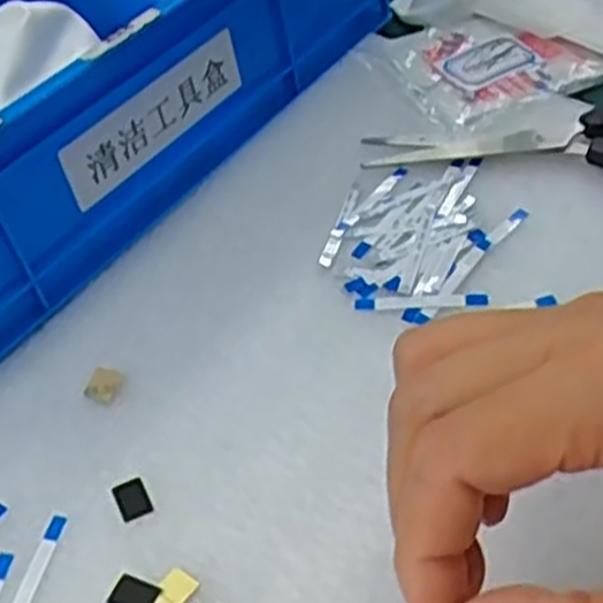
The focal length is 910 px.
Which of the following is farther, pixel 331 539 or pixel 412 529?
pixel 331 539

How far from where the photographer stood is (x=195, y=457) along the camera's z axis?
0.317 m

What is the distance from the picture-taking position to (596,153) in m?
0.380

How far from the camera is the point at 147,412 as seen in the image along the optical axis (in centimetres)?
33.3

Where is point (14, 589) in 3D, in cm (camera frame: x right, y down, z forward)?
(-8.8, 8.8, 29.1)

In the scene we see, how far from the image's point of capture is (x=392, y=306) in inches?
13.61

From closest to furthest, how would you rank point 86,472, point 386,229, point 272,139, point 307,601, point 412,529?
point 412,529 < point 307,601 < point 86,472 < point 386,229 < point 272,139

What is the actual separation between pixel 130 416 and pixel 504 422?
0.172 metres

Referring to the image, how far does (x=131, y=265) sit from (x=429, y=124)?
0.150 m

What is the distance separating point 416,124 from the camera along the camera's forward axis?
41.5 centimetres

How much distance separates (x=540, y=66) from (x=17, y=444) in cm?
29.6

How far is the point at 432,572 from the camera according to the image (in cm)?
20.5

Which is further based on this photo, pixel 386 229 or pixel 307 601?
pixel 386 229

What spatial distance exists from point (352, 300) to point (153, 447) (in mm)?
92

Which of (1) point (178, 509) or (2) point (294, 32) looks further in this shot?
(2) point (294, 32)

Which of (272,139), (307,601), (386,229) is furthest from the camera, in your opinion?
(272,139)

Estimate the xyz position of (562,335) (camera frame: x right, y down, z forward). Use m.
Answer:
(0.060, 0.008, 0.208)

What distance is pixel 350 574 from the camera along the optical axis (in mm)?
283

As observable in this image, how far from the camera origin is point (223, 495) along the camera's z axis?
30.5 centimetres

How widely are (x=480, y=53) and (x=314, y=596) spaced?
28.1cm

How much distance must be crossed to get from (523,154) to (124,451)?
8.22 inches

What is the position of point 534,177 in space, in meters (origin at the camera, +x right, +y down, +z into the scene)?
(0.100, -0.053, 0.383)

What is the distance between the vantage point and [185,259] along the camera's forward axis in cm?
37.7
